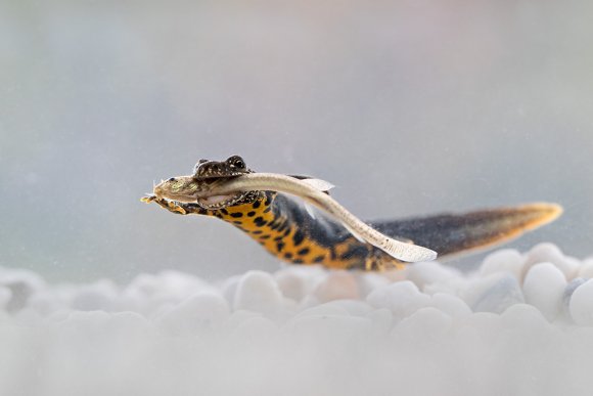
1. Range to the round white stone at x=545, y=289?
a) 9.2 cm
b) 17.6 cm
b) 17.6 cm
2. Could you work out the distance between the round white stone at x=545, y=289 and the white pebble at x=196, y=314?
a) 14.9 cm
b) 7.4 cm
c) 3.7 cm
b) 7.4 cm
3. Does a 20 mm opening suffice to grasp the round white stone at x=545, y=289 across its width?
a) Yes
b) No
a) Yes
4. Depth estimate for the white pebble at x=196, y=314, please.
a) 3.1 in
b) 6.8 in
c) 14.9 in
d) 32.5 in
b) 6.8 in
